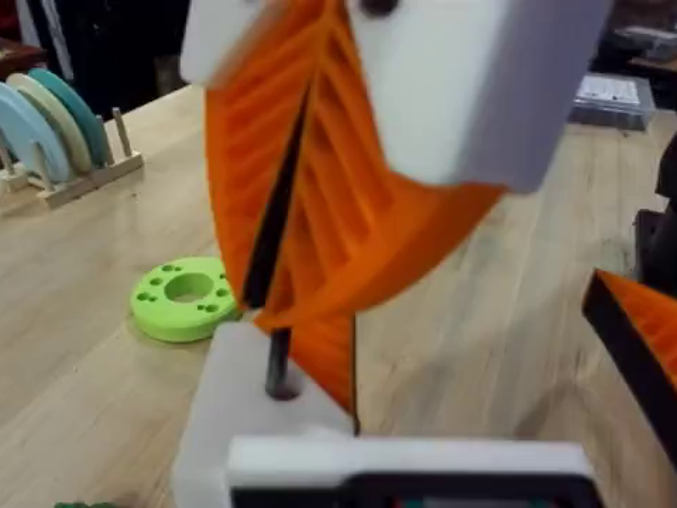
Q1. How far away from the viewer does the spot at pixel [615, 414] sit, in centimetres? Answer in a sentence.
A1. The z-distance from the camera to the spot at pixel [615, 414] is 34.6 cm.

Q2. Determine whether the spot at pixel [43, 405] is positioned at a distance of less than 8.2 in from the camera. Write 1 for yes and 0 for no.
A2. 0

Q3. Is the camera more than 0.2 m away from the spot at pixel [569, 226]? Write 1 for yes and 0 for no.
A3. 1

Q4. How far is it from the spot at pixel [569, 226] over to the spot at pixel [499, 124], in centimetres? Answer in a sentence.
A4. The real-world distance between the spot at pixel [569, 226] and the spot at pixel [499, 124] is approximately 50.1 cm.

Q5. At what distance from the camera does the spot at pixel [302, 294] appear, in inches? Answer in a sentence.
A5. The spot at pixel [302, 294] appears at a camera distance of 5.0 in.

